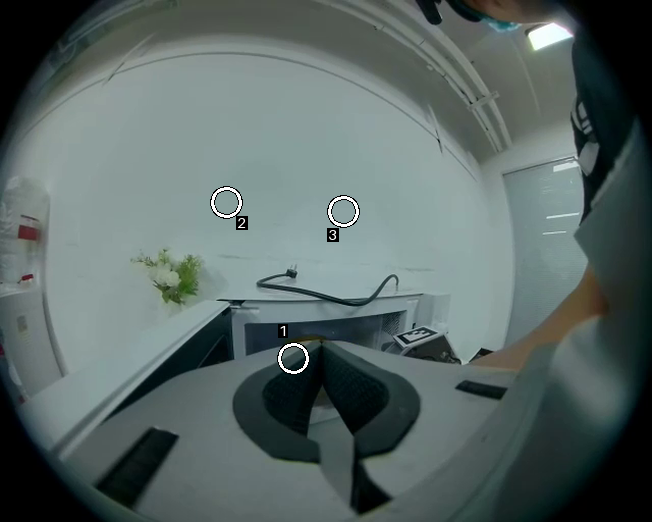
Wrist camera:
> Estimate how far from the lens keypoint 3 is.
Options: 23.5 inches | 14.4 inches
23.5 inches
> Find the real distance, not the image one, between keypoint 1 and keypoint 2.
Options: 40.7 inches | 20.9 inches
20.9 inches
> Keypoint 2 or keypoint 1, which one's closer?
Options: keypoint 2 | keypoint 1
keypoint 1
